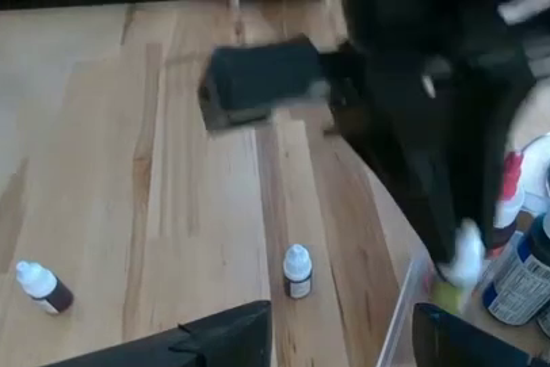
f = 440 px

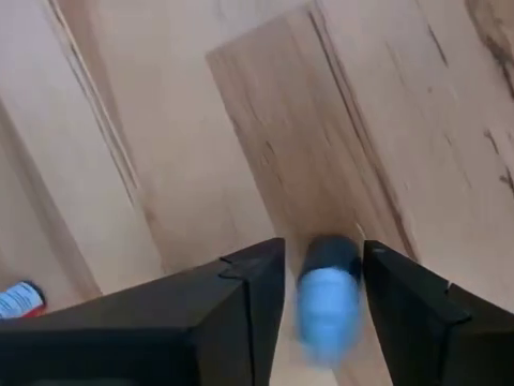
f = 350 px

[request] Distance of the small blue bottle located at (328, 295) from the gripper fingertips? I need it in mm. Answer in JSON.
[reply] {"result_mm": 20}
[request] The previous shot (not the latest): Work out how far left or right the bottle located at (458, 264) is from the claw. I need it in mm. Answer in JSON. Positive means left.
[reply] {"left_mm": -53}
